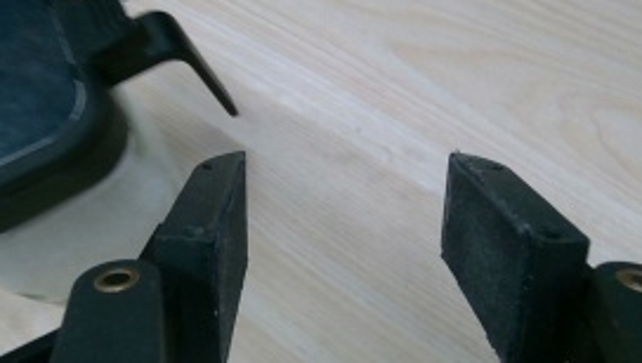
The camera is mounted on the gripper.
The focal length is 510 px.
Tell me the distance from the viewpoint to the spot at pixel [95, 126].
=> 0.131m
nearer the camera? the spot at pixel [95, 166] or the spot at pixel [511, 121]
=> The spot at pixel [95, 166]
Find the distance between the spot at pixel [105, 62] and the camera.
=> 0.140m
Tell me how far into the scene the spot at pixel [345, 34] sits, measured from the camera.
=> 0.242m
